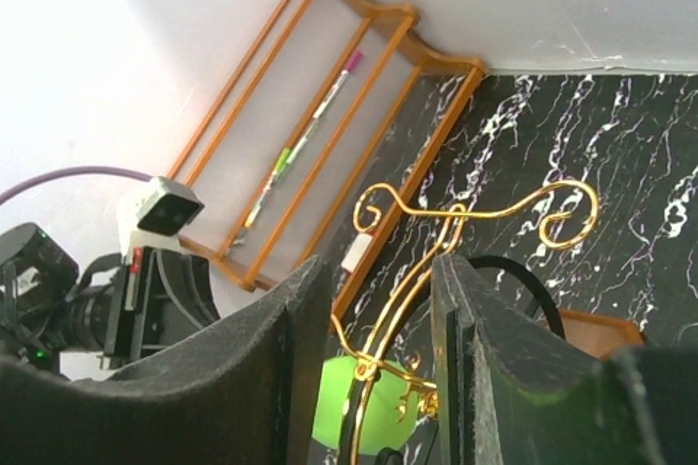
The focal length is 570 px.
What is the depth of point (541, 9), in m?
0.74
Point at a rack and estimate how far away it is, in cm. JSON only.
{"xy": [322, 22], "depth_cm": 95.1}
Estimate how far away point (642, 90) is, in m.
0.70
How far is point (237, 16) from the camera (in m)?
0.88
